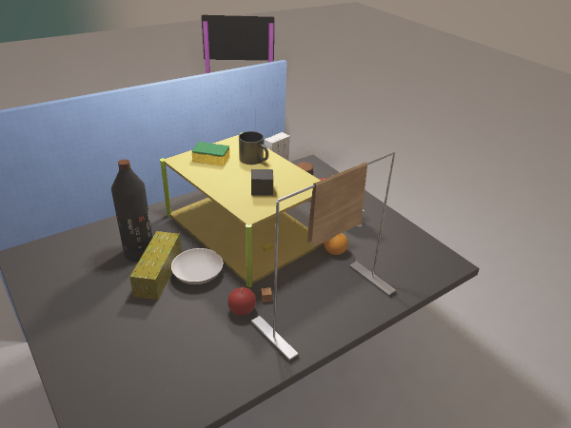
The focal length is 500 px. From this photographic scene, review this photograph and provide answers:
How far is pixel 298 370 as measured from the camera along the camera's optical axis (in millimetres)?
1196

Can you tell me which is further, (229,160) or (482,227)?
(482,227)

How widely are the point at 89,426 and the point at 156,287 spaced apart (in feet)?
1.242

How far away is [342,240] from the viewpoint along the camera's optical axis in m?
1.513

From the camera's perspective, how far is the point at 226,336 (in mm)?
1277

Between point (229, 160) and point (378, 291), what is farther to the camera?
point (229, 160)

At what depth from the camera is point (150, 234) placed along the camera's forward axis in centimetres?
148.9

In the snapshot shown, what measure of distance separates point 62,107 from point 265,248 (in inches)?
31.46

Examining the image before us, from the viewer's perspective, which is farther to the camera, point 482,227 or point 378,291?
point 482,227

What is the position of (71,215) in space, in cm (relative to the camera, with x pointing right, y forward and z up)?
(-76.9, 185.2, -0.5)

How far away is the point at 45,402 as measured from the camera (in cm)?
180.0

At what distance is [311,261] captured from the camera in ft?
4.999

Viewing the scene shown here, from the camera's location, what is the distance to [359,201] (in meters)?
1.206

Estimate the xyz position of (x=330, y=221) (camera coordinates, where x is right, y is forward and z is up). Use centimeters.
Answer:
(10.6, 116.8, -1.7)

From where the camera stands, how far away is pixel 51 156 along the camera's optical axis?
170.4cm

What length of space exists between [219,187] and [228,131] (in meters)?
0.665

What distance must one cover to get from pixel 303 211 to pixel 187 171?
432mm
